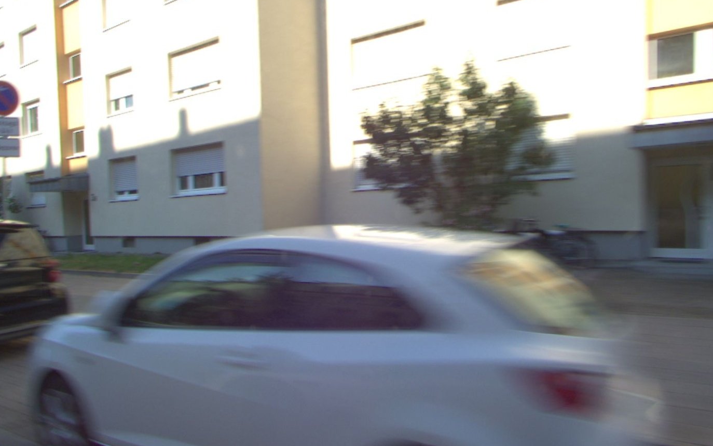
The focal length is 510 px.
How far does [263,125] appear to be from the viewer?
13261mm

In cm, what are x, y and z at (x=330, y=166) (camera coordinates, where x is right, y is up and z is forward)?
(-78, 161, 1511)

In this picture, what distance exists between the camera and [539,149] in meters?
10.0

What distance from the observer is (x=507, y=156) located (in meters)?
9.91

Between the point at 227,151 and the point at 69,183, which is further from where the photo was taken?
the point at 69,183

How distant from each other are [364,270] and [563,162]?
1042 centimetres

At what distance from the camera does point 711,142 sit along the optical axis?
932 centimetres

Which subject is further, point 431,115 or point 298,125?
point 298,125

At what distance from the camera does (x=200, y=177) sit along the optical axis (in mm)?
15683

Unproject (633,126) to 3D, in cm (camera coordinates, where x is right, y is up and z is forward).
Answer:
(567, 189, 1051)

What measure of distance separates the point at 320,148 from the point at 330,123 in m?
0.75

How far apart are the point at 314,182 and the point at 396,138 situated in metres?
4.87

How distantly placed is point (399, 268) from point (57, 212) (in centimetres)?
2121

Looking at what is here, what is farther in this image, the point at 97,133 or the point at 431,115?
the point at 97,133

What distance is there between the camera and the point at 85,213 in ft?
65.4

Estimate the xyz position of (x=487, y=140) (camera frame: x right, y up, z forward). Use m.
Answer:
(2.51, 1.51, 9.83)

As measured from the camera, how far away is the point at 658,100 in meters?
10.5

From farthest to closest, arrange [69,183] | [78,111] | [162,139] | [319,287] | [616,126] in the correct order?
[78,111] > [69,183] > [162,139] > [616,126] > [319,287]

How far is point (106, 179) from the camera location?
17608mm

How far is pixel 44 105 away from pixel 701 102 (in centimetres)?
2166

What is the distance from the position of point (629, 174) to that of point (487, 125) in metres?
3.23

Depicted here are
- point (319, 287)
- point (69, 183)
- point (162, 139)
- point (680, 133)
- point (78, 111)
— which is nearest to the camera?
point (319, 287)

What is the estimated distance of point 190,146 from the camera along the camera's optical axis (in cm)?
1489
